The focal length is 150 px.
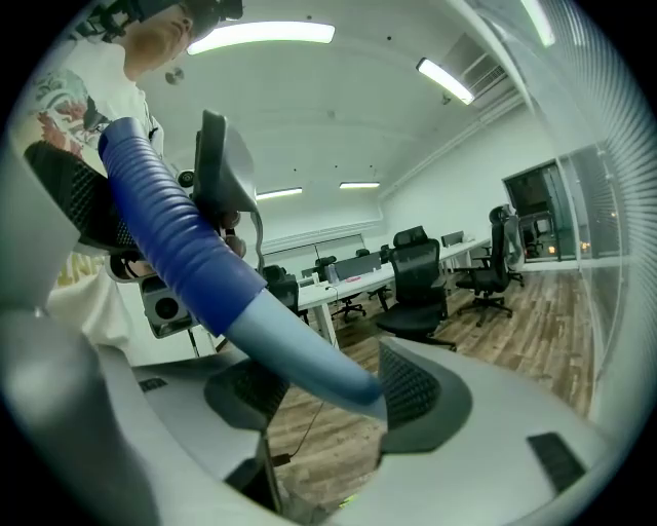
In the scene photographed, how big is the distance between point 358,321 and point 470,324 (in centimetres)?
187.0

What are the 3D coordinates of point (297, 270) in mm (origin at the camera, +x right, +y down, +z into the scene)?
(-1247, 324, 5690)

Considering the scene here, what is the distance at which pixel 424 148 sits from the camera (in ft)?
11.514

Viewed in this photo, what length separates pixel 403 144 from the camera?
3556mm

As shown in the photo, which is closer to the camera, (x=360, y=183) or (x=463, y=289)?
(x=463, y=289)

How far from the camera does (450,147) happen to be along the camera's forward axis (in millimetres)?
2787

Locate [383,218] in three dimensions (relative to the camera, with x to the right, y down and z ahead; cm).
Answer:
(220.3, -183.0, 619.2)

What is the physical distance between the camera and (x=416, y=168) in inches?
153.22

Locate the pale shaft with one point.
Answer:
(298, 354)

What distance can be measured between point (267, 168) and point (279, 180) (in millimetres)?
674

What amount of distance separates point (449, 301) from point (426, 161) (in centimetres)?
373.3

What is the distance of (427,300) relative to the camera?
58.48 inches

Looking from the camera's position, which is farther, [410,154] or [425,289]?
[410,154]

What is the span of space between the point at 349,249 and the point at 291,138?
4398 mm

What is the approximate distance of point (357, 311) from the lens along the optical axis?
3379 mm

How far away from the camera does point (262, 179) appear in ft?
13.176

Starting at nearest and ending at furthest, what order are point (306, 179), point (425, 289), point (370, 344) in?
point (425, 289)
point (370, 344)
point (306, 179)

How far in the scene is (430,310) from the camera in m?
1.313
